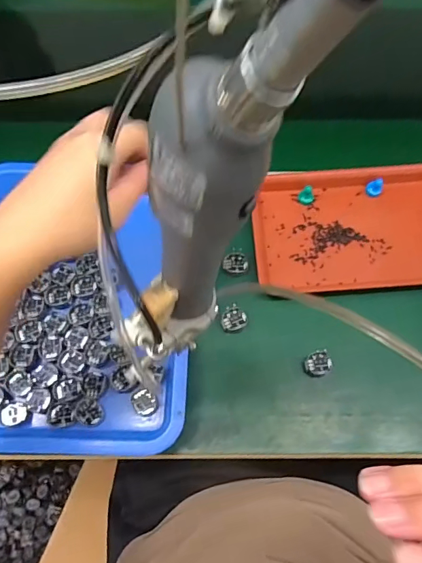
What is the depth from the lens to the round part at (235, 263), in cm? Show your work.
Edge pixels: (221, 264), (249, 264)
Real span across the view ≈ 3.1 cm
Span in pixels = 249 - 221 = 28 px
Focal length ≈ 430 px
Distance from the camera = focal length · real span / span in pixels = 430 · 3.1 / 28 = 47.6 cm
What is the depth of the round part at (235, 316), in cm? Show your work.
Edge pixels: (233, 303), (233, 333)
Real span across the view ≈ 3.3 cm
Span in pixels = 333 - 303 = 30 px
Distance from the camera = focal length · real span / span in pixels = 430 · 3.3 / 30 = 47.3 cm
